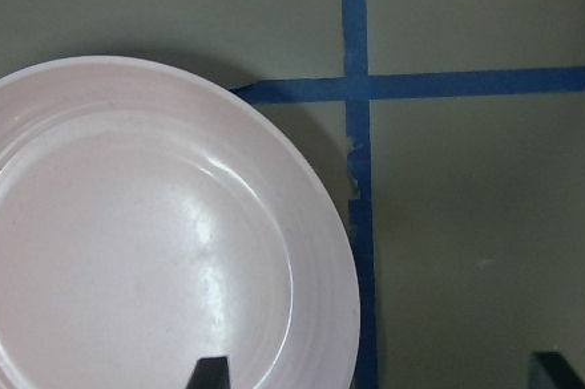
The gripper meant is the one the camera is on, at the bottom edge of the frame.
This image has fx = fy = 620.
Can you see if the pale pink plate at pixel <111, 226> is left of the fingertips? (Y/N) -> Y
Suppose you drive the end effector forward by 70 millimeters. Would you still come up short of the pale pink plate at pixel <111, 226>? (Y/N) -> Y
